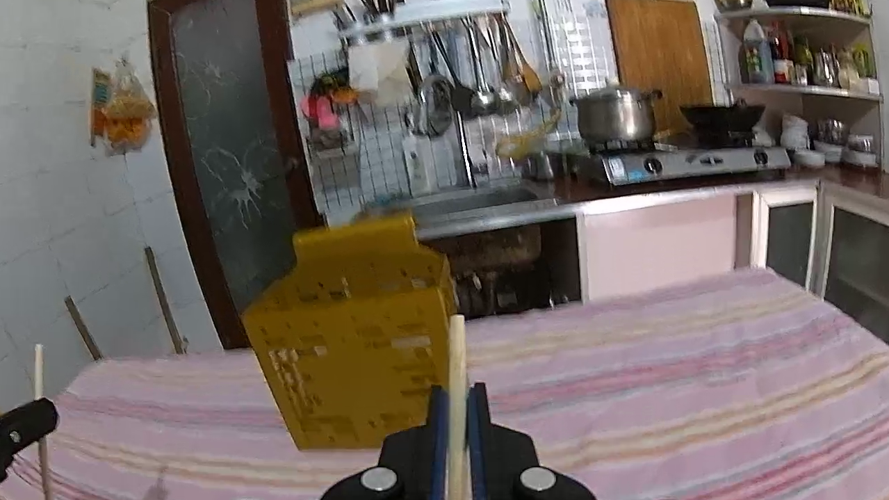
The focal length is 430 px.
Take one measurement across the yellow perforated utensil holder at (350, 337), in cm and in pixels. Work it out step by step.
Physical size ≈ 18.1 cm
Edges: (335, 227), (370, 447)
Size in pixels = √((370 − 335)² + (447 − 227)²) = 223 px
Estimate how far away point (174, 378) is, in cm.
45.7
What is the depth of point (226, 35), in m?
1.312
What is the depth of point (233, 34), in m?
1.312
